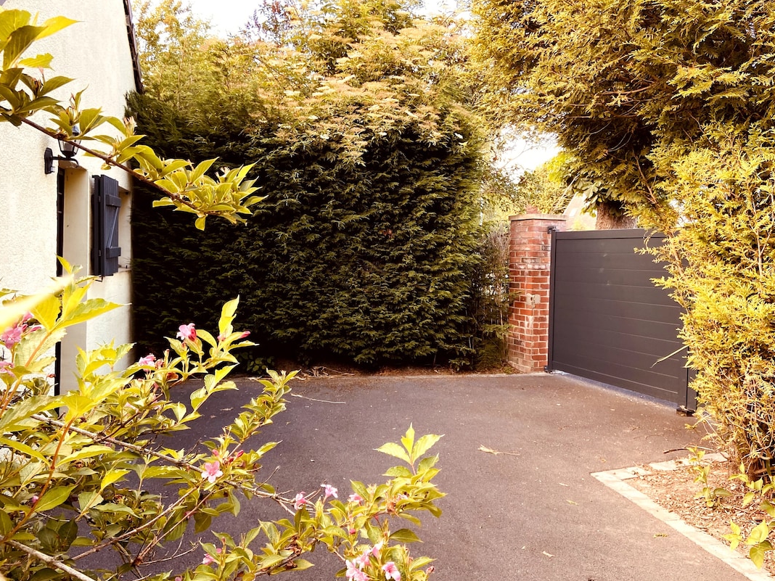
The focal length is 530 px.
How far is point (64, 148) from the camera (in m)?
3.525
